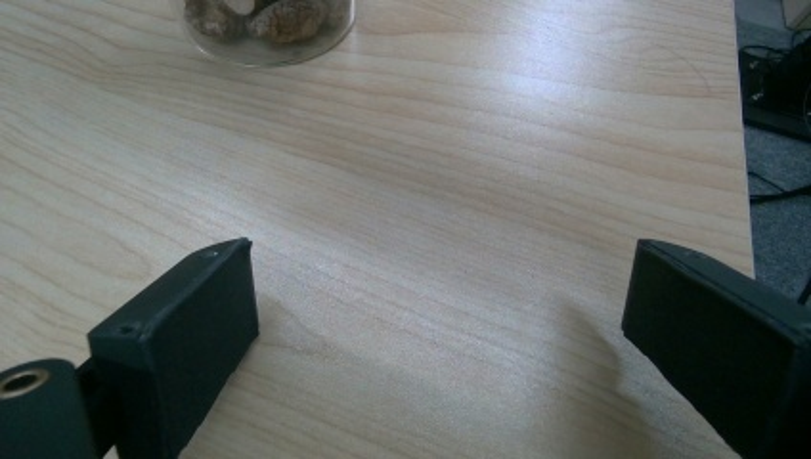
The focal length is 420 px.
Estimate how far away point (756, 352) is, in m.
0.06
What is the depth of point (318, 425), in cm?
8.8
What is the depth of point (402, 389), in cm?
9.3
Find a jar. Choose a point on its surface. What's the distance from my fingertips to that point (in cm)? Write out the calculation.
Where the fingertips would meet: at (437, 253), depth ≈ 11.2 cm
Jar: at (251, 33), depth ≈ 13.1 cm
Forward = object depth - fingertip depth = 13.1 - 11.2 = 1.9 cm
Right of the fingertips ≈ -5.7 cm
Down from the fingertips ≈ -6.9 cm
Distance = √(forward² + right² + down²) = √(1.9² + (-5.7)² + (-6.9)²) = 9.1 cm
